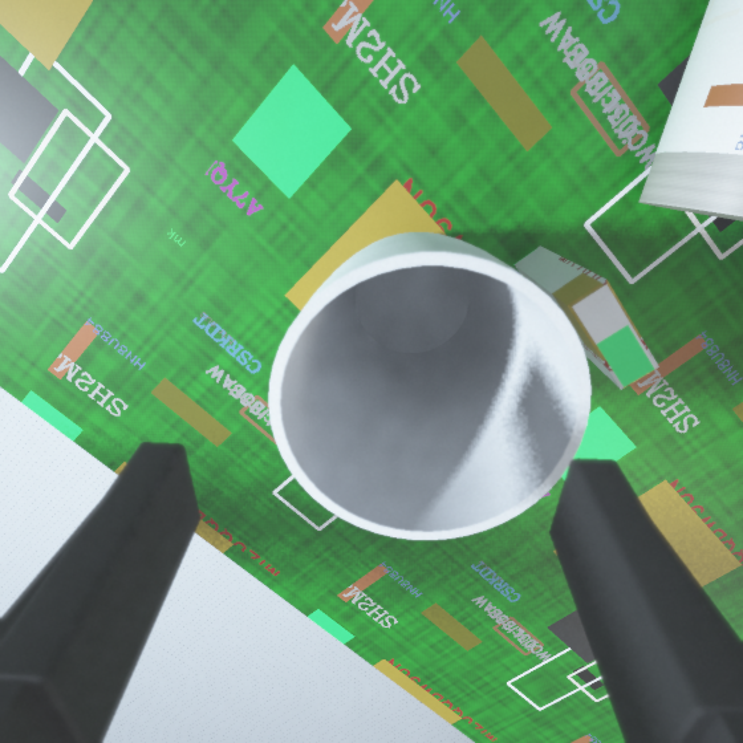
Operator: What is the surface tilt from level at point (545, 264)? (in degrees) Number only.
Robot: 90
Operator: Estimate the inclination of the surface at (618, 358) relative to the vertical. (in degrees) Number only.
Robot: 90
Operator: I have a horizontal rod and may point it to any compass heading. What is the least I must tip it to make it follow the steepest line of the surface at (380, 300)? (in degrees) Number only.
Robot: 0
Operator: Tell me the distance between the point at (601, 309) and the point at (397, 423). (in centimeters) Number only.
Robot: 7.0
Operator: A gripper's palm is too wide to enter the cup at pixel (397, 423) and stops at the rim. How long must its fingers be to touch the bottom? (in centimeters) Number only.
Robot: 10.1
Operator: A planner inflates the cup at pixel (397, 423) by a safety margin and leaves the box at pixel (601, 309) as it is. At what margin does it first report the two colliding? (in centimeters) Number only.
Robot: 1.0
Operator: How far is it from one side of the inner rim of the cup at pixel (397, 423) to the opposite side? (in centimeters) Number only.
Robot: 6.4
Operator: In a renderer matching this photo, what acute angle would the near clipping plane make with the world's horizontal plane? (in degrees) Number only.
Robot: 23
